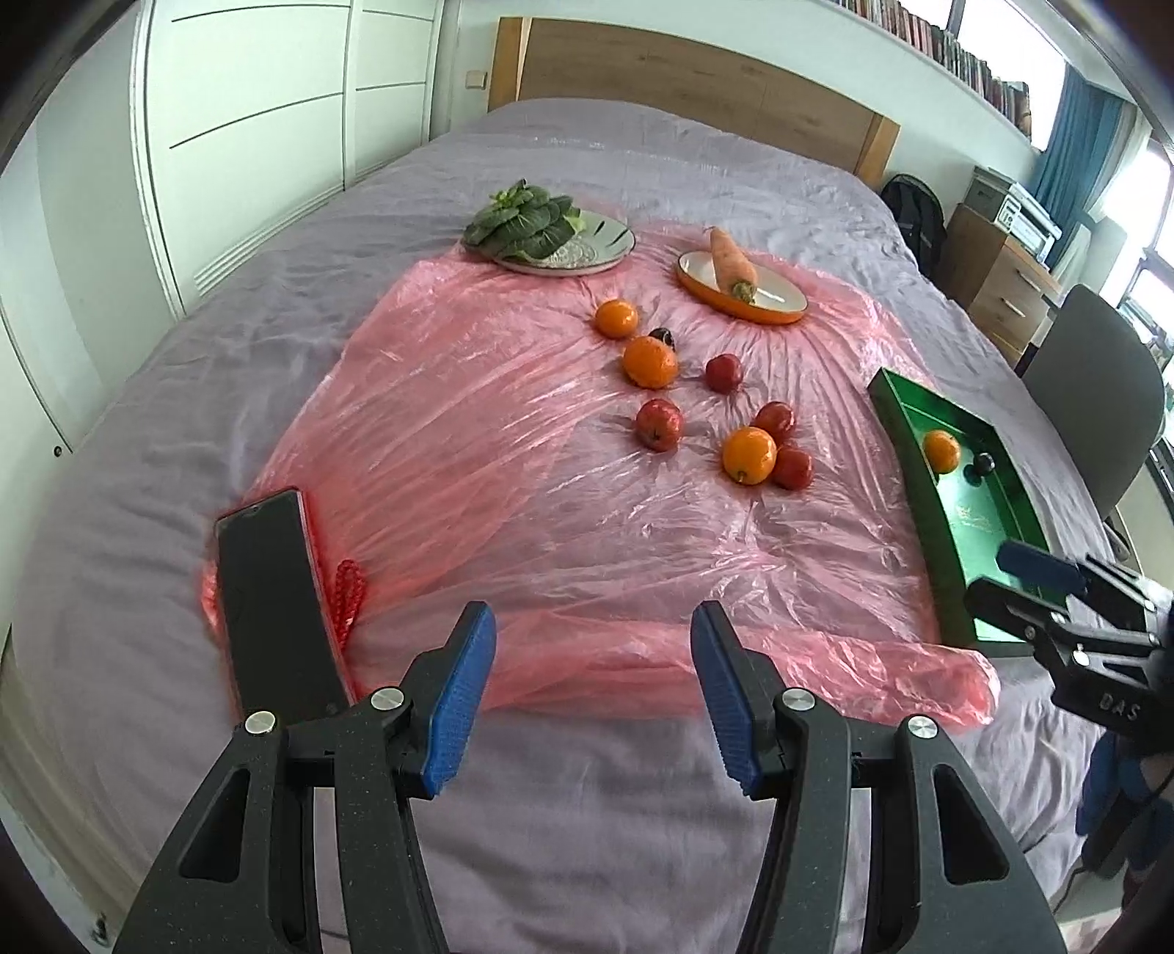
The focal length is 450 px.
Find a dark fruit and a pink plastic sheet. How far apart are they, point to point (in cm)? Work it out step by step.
Dark fruit: pixel (658, 422), depth: about 29.7 cm
Pink plastic sheet: pixel (467, 455), depth: about 27.2 cm
Difference across the image: about 12.4 cm
Depth difference = 29.7 - 27.2 = 2.5 cm
Straight-line distance = sqrt(difference across the image^2 + depth difference^2) = sqrt(12.4^2 + 2.5^2) = 12.6 cm
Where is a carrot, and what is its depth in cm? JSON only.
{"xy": [735, 276], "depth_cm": 44.7}
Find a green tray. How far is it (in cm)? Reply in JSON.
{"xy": [963, 521], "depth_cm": 32.0}
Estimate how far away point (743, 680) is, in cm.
7.8
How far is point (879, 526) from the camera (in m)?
0.290
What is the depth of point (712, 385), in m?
0.362
